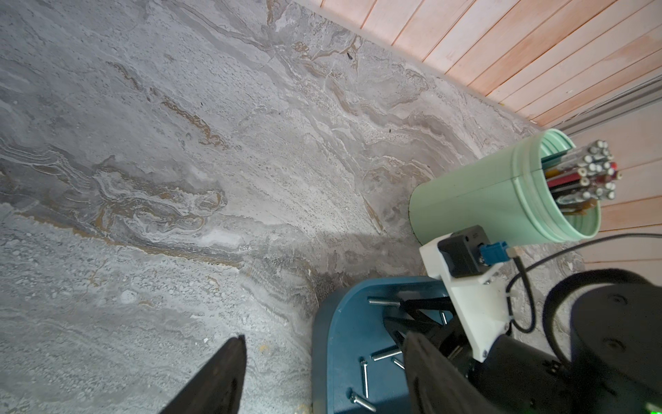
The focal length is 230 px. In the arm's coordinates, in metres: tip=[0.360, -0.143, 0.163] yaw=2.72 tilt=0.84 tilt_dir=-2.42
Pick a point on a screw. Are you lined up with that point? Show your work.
Screw: pixel (355, 397)
Spot straight below the gripper: (261, 309)
Gap right in the picture ≈ 0.099 m
Gap up in the picture ≈ -0.083 m
Picture right, in the arm's axes = (cos(yaw), sin(yaw)) = (cos(2.72), sin(2.72)) = (-0.912, 0.409)
Picture up, in the arm's axes = (-sin(yaw), cos(yaw)) = (-0.409, -0.912)
Move = gap right × picture right + gap up × picture up = 0.099 × (-0.912, 0.409) + (-0.083) × (-0.409, -0.912) = (-0.056, 0.116) m
New position = tip + move = (0.360, -0.143) + (-0.056, 0.116) = (0.304, -0.027) m
Length of the move = √((-0.056)² + 0.116²) = 0.129 m
Lined up (within 0.02 m)? 0.129 ≥ 0.02, so no
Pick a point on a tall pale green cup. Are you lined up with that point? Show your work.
Tall pale green cup: pixel (495, 194)
Spot straight below the gripper: (261, 309)
Gap right in the picture ≈ 0.195 m
Gap up in the picture ≈ 0.100 m
Picture right, in the arm's axes = (cos(yaw), sin(yaw)) = (cos(2.72), sin(2.72)) = (-0.912, 0.409)
Picture up, in the arm's axes = (-sin(yaw), cos(yaw)) = (-0.409, -0.912)
Move = gap right × picture right + gap up × picture up = 0.195 × (-0.912, 0.409) + 0.100 × (-0.409, -0.912) = (-0.219, -0.011) m
New position = tip + move = (0.360, -0.143) + (-0.219, -0.011) = (0.141, -0.154) m
Length of the move = √((-0.219)² + (-0.011)²) = 0.219 m
Lined up (within 0.02 m)? 0.219 ≥ 0.02, so no
